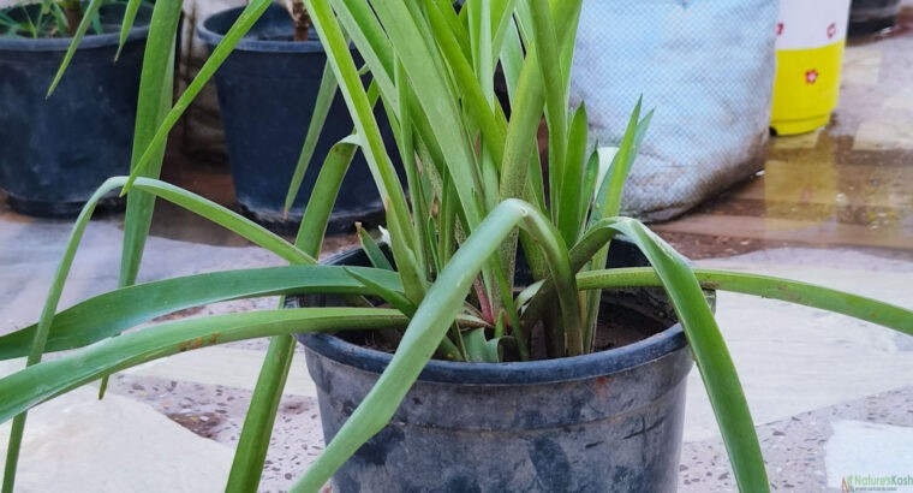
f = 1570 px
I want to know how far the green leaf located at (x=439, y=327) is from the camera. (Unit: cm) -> The depth is 85.5 cm.
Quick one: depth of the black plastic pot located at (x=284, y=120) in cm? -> It's 192.9 cm away.
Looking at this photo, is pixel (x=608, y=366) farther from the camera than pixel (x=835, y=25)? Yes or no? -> no
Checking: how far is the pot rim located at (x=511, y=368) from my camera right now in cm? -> It's about 95.6 cm away.
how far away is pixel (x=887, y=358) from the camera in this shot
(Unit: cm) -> Depth: 154.0 cm.
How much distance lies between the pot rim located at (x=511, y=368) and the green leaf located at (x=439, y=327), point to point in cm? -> roughly 11.4 cm
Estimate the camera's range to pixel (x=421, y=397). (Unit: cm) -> It's roughly 98.4 cm from the lens.
